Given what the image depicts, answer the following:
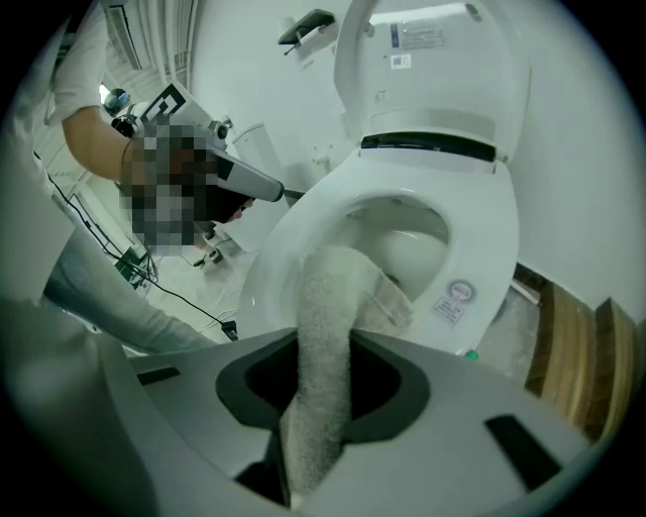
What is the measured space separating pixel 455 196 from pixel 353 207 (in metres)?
0.194

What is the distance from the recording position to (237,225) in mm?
864

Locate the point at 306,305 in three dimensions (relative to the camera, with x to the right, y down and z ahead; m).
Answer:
(-0.011, 0.031, 0.089)

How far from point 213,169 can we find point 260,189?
50mm

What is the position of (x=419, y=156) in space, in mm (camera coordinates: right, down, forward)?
(191, -198, 244)

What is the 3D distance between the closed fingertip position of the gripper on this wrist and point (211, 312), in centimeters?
108.7

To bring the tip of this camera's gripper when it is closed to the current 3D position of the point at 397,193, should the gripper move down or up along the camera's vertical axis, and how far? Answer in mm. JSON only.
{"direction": "up", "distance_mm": 177}

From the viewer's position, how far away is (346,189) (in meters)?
0.312

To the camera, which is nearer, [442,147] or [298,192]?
[442,147]

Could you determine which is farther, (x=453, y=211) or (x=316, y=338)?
(x=453, y=211)

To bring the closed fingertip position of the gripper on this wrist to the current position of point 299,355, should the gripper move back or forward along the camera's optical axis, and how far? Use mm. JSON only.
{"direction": "back", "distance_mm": 29}

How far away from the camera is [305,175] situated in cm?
112.3

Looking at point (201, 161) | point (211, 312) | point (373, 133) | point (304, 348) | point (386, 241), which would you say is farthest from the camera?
point (211, 312)

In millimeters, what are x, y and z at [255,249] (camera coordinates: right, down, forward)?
(-491, -35, 1045)

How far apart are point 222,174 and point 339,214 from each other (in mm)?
224

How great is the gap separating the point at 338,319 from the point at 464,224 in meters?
0.221

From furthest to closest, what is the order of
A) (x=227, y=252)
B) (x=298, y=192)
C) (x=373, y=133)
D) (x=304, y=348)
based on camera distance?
(x=298, y=192)
(x=227, y=252)
(x=373, y=133)
(x=304, y=348)

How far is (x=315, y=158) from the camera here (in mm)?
818

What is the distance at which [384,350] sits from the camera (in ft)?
0.225

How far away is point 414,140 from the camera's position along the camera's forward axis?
9.63 inches

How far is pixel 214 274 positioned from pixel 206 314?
328mm

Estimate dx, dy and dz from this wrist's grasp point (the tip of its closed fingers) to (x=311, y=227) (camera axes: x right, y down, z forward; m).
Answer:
(-0.016, -0.103, 0.168)

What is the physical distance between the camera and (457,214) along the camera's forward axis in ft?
0.599

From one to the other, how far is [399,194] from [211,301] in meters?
1.198

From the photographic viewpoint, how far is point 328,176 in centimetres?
34.5

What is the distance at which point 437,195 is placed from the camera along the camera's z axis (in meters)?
0.219
